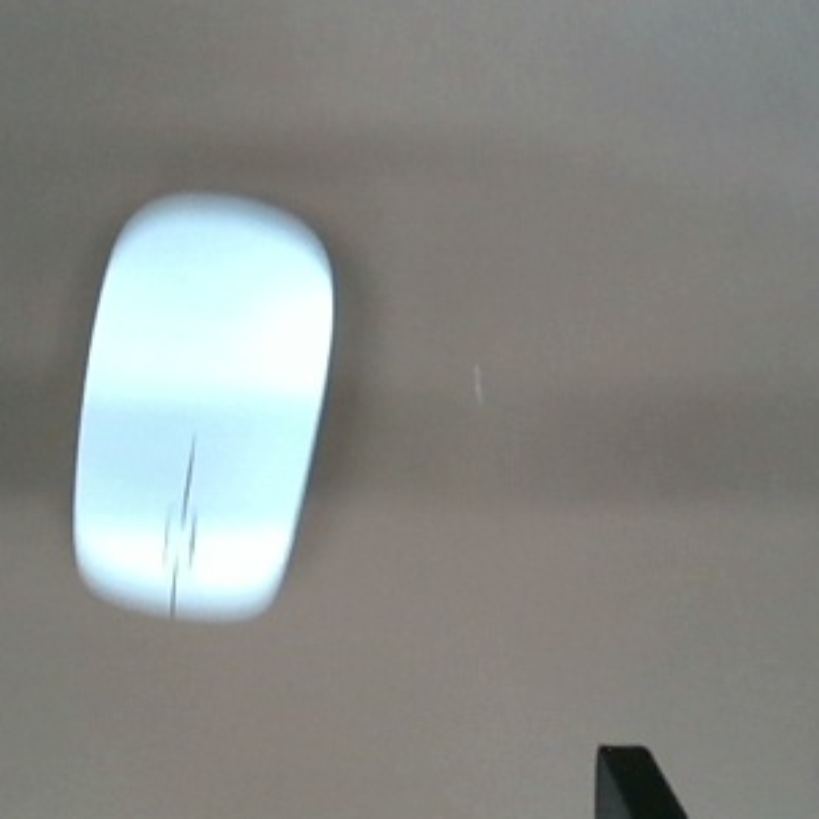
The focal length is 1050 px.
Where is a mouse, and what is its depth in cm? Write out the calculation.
Pixel: (206, 363)
Edge pixels: (86, 390), (318, 423)
Apparent size = √((318 − 86)² + (423 − 390)²) = 234 px
True size ≈ 5.9 cm
Distance from the camera = focal length × true size ÷ apparent size = 1050 × 5.9 ÷ 234 = 26.5 cm
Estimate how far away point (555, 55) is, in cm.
24.8
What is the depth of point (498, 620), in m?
0.309
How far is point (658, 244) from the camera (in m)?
0.266
